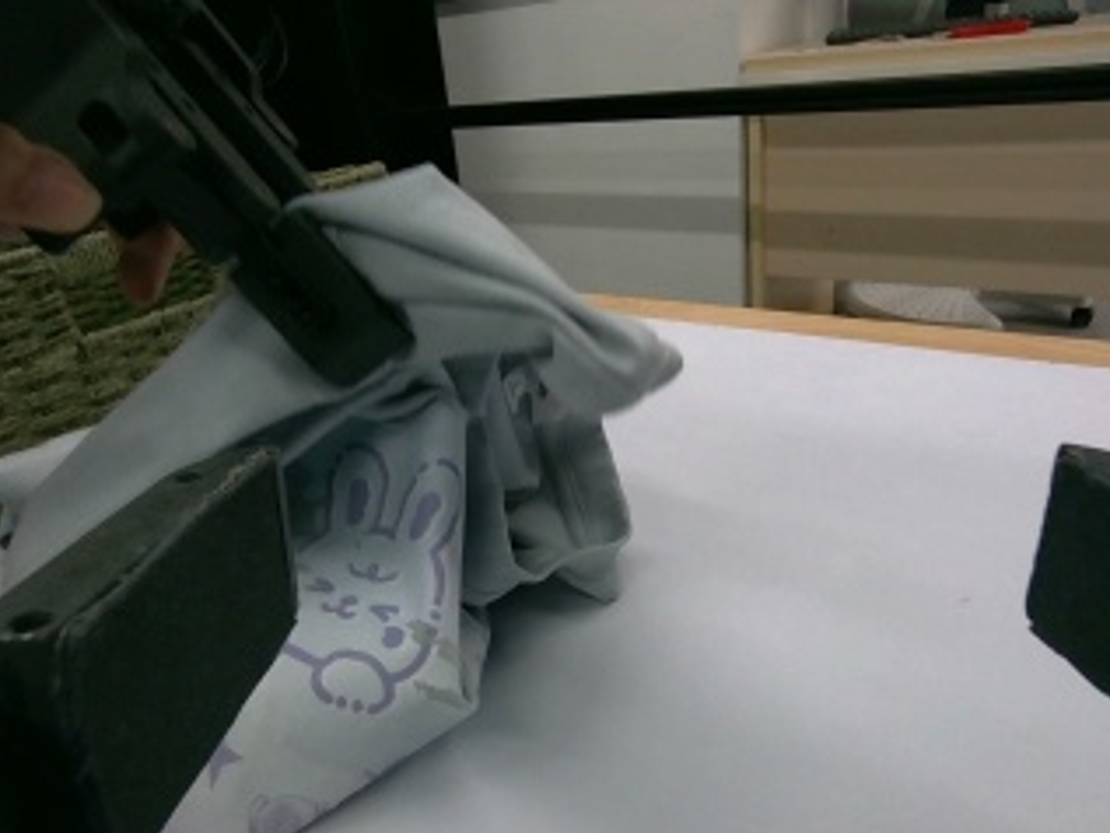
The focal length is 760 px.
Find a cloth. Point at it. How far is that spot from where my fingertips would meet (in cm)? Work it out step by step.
Where the fingertips would meet: pixel (650, 478), depth ≈ 11.2 cm
Cloth: pixel (449, 470), depth ≈ 20.7 cm
Forward = object depth − fingertip depth = 20.7 − 11.2 = 9.5 cm
Right of the fingertips ≈ -4.7 cm
Down from the fingertips ≈ 0.5 cm
Straight-line distance = √(forward² + right² + down²) = √(9.5² + (-4.7)² + 0.5²) = 10.6 cm
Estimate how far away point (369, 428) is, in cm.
20.9
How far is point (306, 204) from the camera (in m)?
0.175
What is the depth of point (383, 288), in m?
0.182
